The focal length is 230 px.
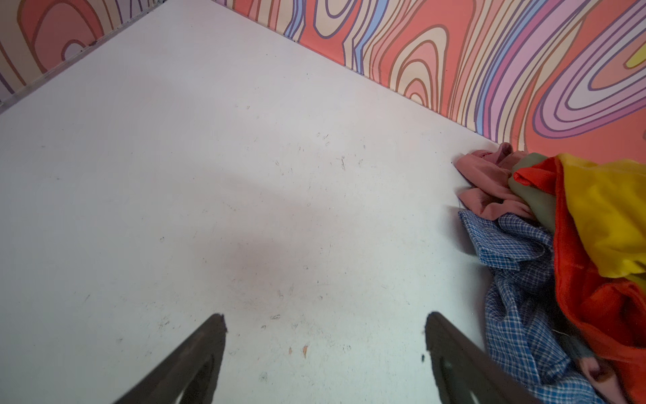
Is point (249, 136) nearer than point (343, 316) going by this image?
No

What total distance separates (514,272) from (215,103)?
40.3 cm

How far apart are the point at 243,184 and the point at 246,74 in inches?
6.71

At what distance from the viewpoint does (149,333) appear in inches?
6.25

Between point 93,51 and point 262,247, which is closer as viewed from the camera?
point 262,247

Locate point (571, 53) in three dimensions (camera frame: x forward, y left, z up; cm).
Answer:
(37.0, -40.5, 22.4)

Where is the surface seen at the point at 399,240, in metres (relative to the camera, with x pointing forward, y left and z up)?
(0.270, -0.090, -0.046)

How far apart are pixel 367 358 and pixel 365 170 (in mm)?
199

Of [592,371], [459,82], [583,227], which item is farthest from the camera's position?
[459,82]

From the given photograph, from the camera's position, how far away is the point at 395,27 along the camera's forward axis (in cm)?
38.4

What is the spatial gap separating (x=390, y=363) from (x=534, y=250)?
0.20 m

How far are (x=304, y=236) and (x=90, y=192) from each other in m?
0.18

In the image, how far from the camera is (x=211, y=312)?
0.18 m

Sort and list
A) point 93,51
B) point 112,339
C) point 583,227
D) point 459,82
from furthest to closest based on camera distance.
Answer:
point 459,82 > point 93,51 > point 583,227 > point 112,339

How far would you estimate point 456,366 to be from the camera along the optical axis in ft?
0.23

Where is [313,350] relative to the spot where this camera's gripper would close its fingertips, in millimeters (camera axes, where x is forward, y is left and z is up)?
(93, 9, -67)

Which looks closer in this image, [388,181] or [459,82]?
[388,181]

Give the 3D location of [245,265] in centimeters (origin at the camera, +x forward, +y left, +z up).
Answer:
(20.0, 7.0, -5.5)

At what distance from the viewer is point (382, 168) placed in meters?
0.32

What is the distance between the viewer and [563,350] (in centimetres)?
20.9

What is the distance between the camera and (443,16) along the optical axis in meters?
0.36

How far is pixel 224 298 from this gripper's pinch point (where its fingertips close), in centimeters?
12.3

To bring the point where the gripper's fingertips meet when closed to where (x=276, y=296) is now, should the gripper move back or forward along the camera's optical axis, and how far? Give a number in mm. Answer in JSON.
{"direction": "forward", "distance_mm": 103}

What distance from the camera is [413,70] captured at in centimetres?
42.8

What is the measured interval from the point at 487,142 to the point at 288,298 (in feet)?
1.57

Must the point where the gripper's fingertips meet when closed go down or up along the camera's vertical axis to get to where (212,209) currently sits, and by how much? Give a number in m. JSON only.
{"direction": "up", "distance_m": 0.042}

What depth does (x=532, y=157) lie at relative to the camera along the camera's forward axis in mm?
328
